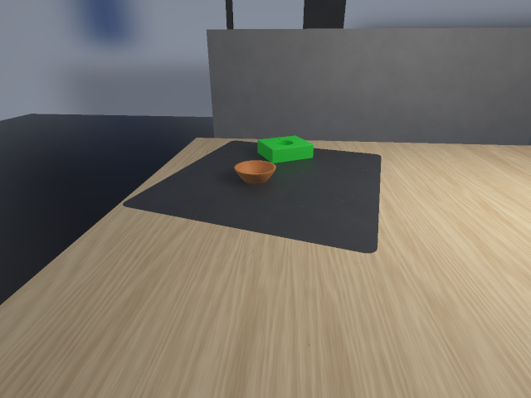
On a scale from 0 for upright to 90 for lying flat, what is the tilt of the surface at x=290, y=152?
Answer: ~1 deg
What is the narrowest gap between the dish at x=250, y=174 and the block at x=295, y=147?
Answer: ~6 cm
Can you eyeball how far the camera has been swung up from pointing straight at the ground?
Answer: ~64 deg
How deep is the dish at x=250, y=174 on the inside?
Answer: ~2 cm
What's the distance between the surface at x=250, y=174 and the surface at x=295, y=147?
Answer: ~17 cm
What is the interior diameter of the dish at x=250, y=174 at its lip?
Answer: ~7 cm
